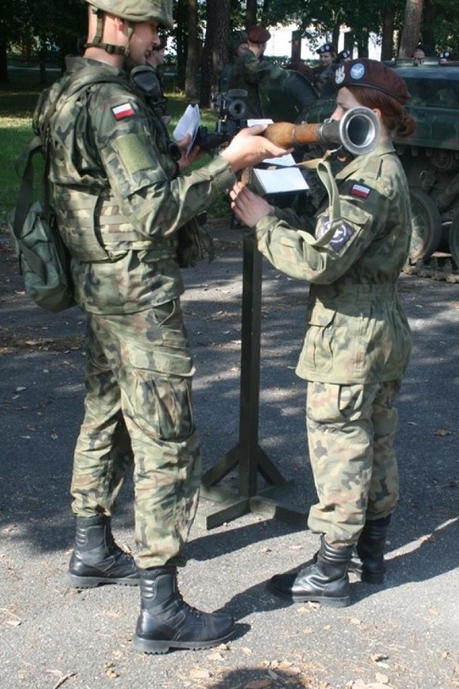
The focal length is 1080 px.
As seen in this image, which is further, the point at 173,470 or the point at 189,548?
the point at 189,548

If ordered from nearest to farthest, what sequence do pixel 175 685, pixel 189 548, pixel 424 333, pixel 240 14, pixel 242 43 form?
pixel 175 685 → pixel 189 548 → pixel 424 333 → pixel 242 43 → pixel 240 14

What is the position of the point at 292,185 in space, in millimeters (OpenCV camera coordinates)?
(211, -532, 3613)

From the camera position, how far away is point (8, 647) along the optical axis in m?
3.69

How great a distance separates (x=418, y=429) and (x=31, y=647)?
116 inches

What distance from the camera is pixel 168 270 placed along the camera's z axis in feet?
12.0

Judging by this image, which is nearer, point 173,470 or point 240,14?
point 173,470

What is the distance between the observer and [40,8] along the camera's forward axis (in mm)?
26357

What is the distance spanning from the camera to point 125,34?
3.54m

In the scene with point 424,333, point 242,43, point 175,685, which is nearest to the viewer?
point 175,685

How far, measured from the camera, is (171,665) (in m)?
3.61

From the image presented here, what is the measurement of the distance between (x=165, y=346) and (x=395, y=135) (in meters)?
1.20

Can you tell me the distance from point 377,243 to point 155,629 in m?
1.53

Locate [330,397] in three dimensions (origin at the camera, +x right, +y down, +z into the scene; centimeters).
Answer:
(36, 19, 383)

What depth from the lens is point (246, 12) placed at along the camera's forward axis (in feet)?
119

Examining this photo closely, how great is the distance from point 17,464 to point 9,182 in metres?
9.68

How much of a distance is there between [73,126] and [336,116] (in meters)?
0.88

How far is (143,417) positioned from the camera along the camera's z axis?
361cm

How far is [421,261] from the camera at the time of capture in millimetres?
10604

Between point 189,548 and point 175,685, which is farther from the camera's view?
point 189,548

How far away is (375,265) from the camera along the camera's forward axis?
3.79m

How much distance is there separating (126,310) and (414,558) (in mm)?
1725

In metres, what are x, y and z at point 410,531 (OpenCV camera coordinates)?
(0.79, 0.82, 4.72)
